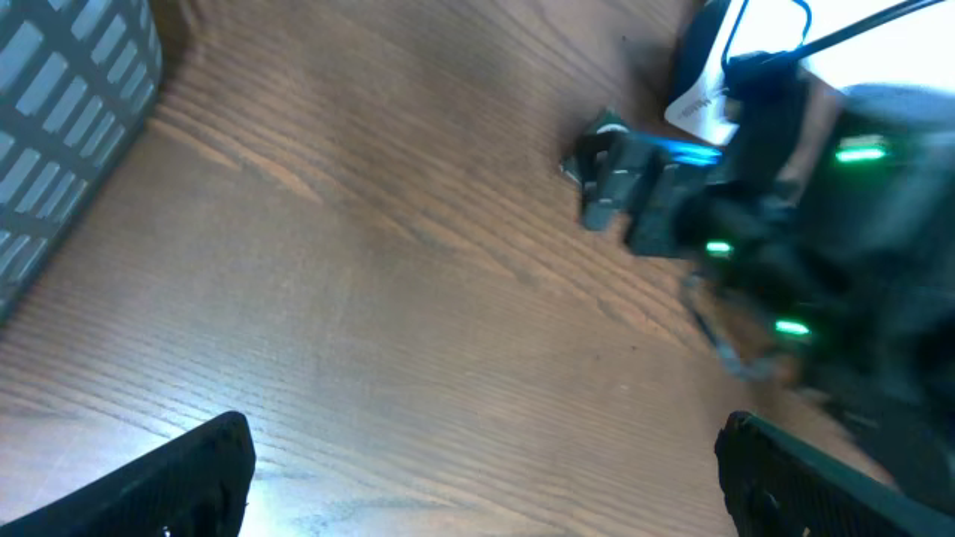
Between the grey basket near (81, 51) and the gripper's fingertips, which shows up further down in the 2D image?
the gripper's fingertips
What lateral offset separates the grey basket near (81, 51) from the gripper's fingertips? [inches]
6.6 left
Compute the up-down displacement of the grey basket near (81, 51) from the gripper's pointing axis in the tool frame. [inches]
2.6 up
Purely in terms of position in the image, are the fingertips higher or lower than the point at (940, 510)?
higher
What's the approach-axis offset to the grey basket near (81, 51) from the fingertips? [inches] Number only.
5.9
